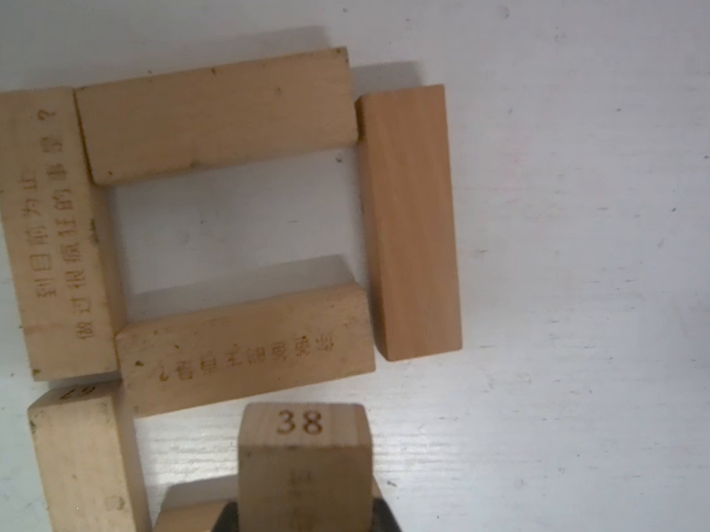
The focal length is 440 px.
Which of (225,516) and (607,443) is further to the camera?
(607,443)

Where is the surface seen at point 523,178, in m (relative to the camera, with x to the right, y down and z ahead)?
(0.054, -0.027, 0.150)

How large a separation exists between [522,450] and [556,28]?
0.133 m

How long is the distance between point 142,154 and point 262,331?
0.188 ft

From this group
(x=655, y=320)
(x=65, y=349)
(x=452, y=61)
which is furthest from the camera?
(x=655, y=320)

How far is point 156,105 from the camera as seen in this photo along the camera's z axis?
114 millimetres

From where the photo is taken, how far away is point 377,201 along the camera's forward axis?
0.425ft

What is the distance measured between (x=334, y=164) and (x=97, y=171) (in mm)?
69

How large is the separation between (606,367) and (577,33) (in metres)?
0.106

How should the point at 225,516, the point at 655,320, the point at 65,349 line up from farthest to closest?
the point at 655,320, the point at 65,349, the point at 225,516

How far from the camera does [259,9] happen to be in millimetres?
129

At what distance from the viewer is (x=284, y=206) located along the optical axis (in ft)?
0.450

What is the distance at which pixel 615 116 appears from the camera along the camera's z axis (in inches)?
6.04

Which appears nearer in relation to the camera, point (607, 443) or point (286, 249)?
point (286, 249)

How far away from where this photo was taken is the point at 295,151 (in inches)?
4.92

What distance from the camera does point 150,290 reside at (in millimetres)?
131

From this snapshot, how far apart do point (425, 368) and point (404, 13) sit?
107mm

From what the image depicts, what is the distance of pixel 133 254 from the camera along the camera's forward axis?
129mm

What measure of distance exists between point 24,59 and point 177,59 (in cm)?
4.4

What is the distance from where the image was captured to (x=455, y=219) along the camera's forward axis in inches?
5.81

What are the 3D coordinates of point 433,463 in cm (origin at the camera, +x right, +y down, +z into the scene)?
(2.7, 6.5, 15.6)

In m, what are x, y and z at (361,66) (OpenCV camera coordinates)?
(0.001, -0.057, 0.137)

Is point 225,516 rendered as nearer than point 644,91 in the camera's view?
Yes
